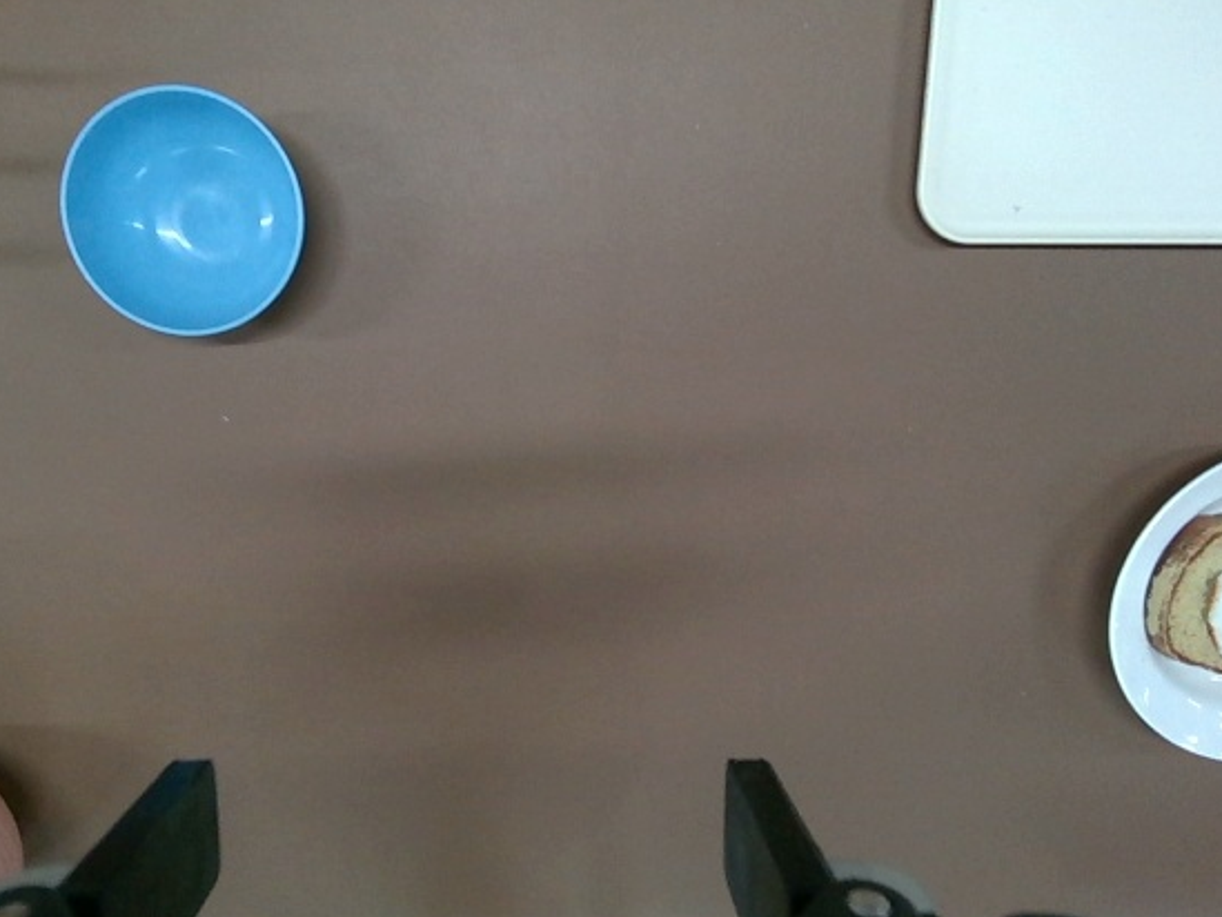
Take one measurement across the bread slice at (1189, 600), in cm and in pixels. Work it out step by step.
Physical span ≈ 8.9 cm
Opposite edges: (1189, 524), (1189, 662)
Span in the image = 662 - 524 = 138 px
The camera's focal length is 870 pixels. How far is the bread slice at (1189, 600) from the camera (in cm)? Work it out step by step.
Distance = focal length * physical span / span in the image = 870 * 8.9 / 138 = 56.1 cm
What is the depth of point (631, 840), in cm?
61.7
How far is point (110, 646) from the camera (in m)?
0.585
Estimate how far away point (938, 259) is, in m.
0.533
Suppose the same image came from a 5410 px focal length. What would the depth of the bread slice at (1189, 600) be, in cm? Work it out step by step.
Distance = focal length * physical span / span in the image = 5410 * 8.9 / 138 = 348.9 cm
